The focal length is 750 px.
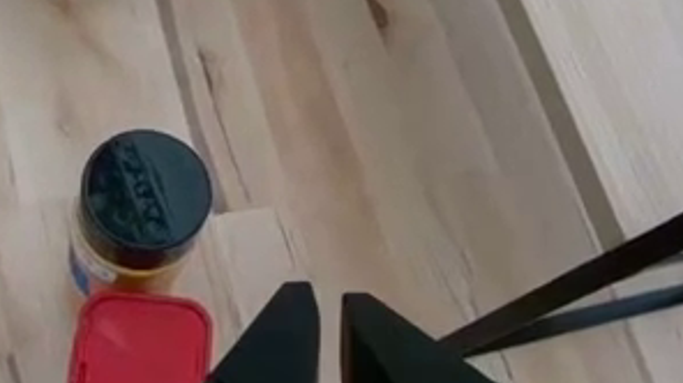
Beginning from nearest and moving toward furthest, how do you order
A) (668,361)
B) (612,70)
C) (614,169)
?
(614,169) < (612,70) < (668,361)

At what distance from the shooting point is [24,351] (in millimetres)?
315

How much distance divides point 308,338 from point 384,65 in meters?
0.377

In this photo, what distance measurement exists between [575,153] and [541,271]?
0.542ft

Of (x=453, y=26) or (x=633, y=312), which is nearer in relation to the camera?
(x=633, y=312)

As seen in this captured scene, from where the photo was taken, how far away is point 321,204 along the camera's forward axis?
399 millimetres

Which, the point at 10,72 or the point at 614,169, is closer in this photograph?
the point at 614,169

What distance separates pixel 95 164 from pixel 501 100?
29.5 cm

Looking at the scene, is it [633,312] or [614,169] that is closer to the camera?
[614,169]

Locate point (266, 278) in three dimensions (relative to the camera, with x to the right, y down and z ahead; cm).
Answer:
(-3.8, 4.3, 37.1)

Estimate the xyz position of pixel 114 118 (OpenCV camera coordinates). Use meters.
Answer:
(-0.117, -0.037, 0.374)

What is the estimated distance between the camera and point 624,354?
1.417 feet

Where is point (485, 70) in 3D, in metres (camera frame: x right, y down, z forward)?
(0.088, -0.075, 0.479)

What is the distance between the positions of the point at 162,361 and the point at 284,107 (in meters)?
0.193

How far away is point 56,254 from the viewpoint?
0.336 m

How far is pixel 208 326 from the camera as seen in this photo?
26.7 centimetres

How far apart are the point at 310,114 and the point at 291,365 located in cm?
34.6

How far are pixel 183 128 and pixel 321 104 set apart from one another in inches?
3.23

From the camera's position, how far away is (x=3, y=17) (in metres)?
0.373

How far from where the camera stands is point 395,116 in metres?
0.439

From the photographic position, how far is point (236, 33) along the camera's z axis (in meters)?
0.422

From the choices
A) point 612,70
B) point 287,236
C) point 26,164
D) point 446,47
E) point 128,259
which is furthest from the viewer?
point 446,47

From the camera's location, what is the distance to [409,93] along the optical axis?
0.450 m
